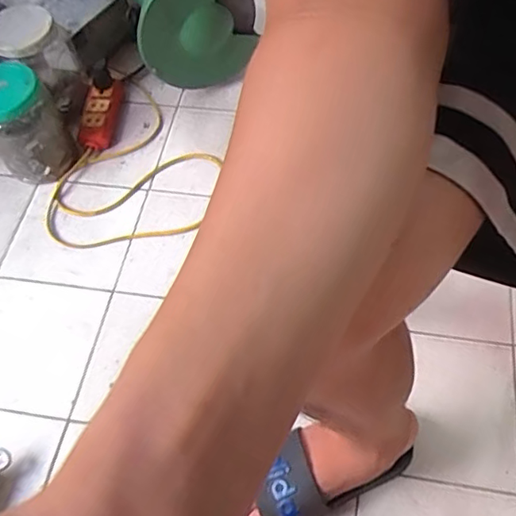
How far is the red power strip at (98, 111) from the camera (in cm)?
100.5
